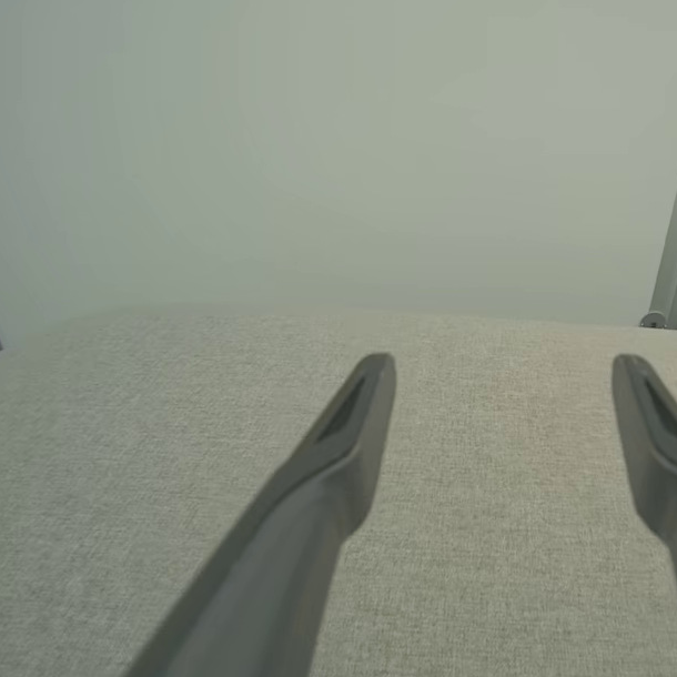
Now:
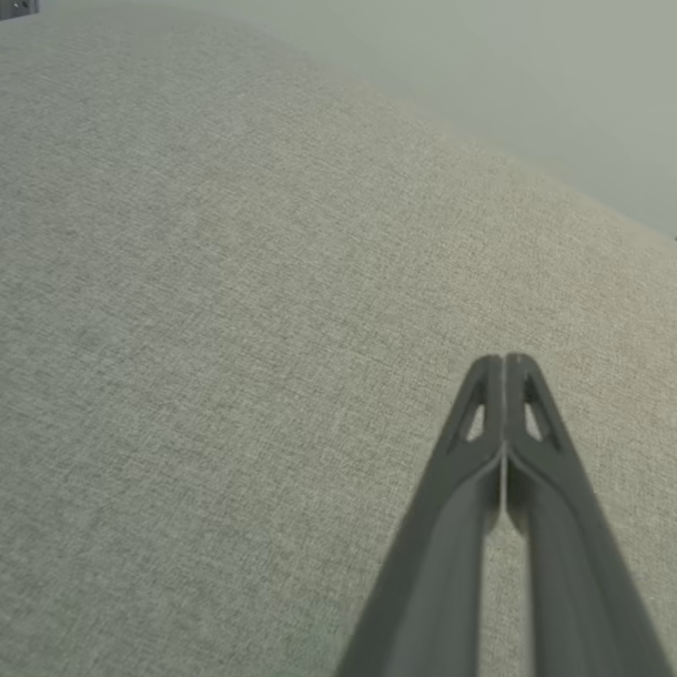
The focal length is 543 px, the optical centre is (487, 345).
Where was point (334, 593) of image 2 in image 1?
out of view
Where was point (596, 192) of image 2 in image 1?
[554, 292]
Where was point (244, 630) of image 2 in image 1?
out of view
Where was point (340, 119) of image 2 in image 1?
[244, 374]
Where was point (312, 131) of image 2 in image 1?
[213, 405]
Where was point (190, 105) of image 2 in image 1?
[84, 437]
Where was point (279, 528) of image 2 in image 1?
out of view
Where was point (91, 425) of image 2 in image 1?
out of view
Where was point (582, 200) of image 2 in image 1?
[518, 338]
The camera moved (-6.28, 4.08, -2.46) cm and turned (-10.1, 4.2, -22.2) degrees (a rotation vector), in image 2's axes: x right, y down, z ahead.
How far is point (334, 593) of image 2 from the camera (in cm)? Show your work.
In image 1: out of view, so can't triangulate
Estimated depth ≈ 15.3 cm
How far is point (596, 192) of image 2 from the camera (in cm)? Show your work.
In image 1: (554, 292)
Lens distortion: small
Corrected for the turn = (554, 292) rotated by (10.1, -4.2, 22.2) degrees = (550, 219)
Disparity in x = 550 − 596 = -46 px
Pixels from centre = 550 − 487 = 63 px
Depth = (focal length × move right − pixels from centre × move ahead) / disparity = (543 × (-6.28) − 63 × (-2.46)) / (-46) = (-3410.04 − (-154.98)) / (-46) = -3255.06 / (-46) = 70.8 cm
